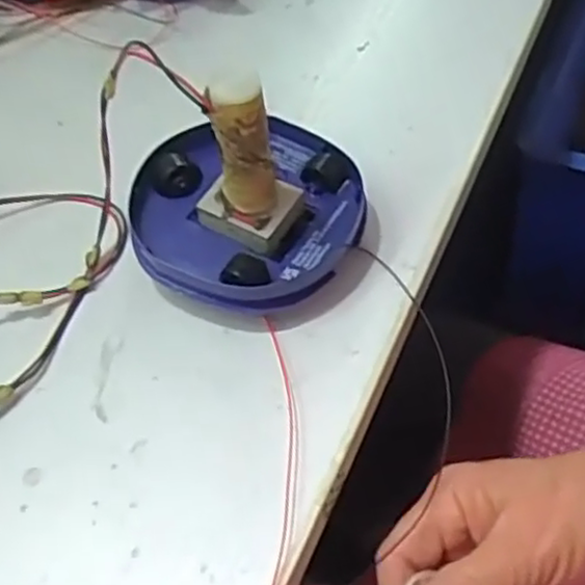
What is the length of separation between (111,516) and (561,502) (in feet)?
0.581

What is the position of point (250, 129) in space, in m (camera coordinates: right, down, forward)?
(-0.017, -0.066, 0.300)

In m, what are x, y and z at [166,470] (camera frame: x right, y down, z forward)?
(-0.052, 0.073, 0.308)

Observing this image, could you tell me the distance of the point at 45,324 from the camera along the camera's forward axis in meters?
0.358

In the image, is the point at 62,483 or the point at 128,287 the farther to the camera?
the point at 128,287

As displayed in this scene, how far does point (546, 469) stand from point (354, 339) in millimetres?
96

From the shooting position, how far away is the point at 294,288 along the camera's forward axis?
336 millimetres

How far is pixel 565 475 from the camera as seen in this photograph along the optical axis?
0.986 feet

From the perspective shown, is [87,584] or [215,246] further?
[215,246]

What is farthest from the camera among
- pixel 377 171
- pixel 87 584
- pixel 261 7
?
pixel 377 171

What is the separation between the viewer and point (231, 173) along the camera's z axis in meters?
0.320

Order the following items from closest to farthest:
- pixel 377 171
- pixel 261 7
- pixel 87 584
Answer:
1. pixel 87 584
2. pixel 261 7
3. pixel 377 171

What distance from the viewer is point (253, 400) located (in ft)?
1.067

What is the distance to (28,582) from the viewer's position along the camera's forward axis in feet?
0.938

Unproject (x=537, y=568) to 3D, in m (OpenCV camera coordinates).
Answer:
(0.091, 0.102, 0.277)

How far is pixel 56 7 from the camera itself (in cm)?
49.9

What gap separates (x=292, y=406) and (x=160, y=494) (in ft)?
0.212

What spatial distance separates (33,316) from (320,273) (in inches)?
5.48

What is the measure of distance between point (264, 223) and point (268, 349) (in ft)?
0.189

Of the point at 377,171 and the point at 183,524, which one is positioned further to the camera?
the point at 377,171

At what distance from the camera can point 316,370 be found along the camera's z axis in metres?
0.328

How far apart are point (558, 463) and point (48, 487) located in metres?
0.210

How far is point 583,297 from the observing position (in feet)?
2.298
